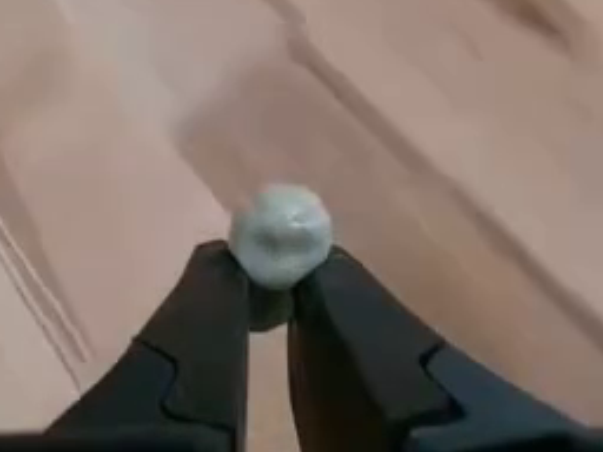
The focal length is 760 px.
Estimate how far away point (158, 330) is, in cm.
7.8
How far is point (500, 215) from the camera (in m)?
0.163
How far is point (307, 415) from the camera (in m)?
0.089
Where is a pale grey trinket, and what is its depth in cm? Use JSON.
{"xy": [281, 227], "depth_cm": 9.8}
